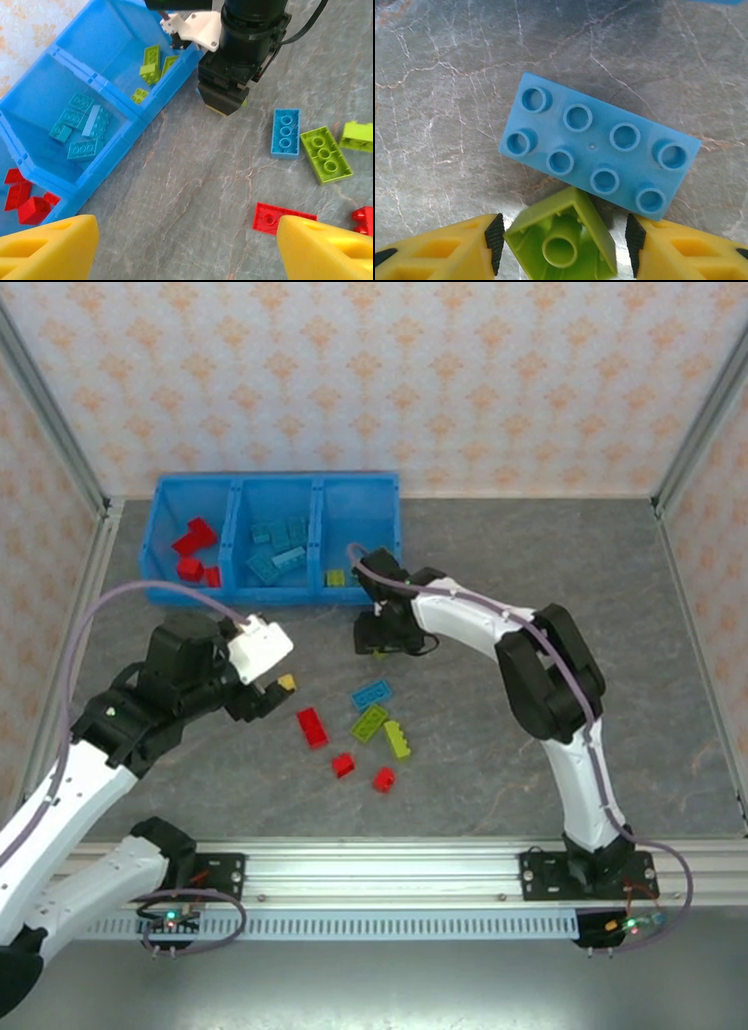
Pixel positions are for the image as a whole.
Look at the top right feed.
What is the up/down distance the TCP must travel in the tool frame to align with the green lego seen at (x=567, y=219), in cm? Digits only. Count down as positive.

-0.3

